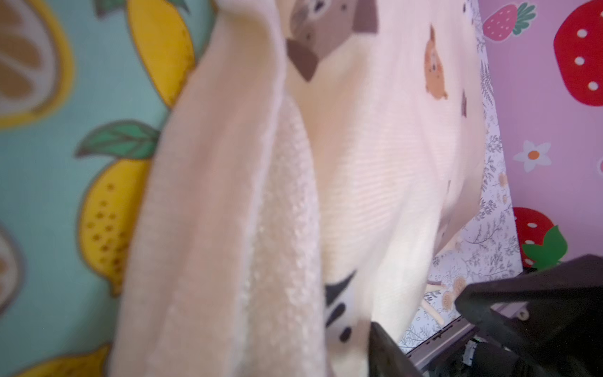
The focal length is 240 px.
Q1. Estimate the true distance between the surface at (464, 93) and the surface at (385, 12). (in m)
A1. 0.113m

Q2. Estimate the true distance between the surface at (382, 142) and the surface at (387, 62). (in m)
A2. 0.025m

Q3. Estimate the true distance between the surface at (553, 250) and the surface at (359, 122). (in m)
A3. 0.692m

